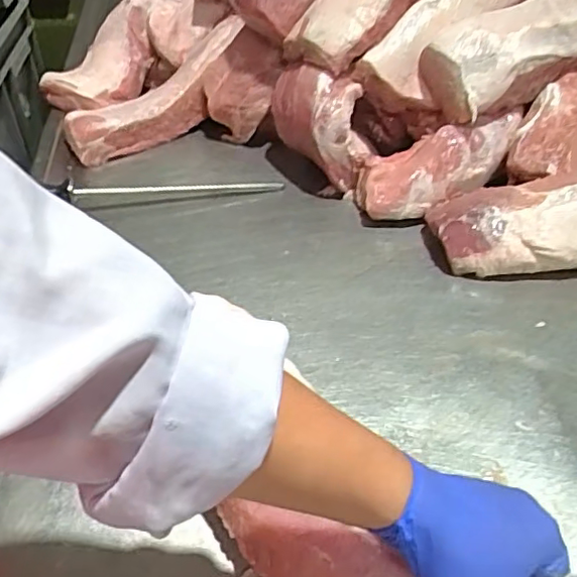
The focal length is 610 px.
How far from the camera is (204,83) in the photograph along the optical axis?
39.56 inches

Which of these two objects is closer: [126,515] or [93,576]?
[126,515]

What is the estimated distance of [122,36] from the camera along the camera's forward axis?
112.5 centimetres

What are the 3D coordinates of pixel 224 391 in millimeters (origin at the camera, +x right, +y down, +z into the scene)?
(-30, 48, 283)

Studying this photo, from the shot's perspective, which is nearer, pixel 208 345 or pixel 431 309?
pixel 208 345

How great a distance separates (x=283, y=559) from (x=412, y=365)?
0.28 metres

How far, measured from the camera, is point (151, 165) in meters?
0.99

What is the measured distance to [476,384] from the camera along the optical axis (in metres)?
0.62

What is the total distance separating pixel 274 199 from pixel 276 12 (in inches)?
10.68

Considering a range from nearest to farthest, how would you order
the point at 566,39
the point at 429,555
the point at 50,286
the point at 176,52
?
1. the point at 50,286
2. the point at 429,555
3. the point at 566,39
4. the point at 176,52

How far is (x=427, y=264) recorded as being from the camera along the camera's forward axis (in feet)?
2.52

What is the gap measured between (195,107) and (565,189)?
0.59 meters

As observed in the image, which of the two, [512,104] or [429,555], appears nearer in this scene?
[429,555]

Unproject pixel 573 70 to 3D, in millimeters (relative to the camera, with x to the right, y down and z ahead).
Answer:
(390, -299, 840)

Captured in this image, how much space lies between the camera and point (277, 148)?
1004 mm

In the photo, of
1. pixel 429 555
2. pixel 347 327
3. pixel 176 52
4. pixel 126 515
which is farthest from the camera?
pixel 176 52

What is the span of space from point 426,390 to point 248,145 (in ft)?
1.87

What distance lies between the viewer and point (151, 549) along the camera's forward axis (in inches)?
19.09

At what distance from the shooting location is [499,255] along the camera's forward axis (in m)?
0.72

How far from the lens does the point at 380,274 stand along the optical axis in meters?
0.76

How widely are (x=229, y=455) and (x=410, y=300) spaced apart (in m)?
0.47

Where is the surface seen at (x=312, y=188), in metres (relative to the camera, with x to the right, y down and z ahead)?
(0.037, -0.158, 0.963)

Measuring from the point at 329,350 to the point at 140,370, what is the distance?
400mm
